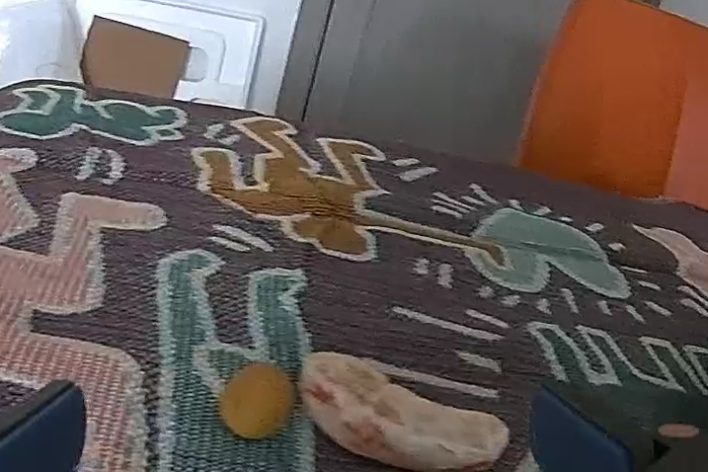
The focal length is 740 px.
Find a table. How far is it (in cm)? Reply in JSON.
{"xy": [3, 285], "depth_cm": 30.3}
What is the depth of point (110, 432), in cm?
24.6
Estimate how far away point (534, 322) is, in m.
0.381
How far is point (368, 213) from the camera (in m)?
0.447
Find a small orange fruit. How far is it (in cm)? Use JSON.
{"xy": [259, 402], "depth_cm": 25.8}
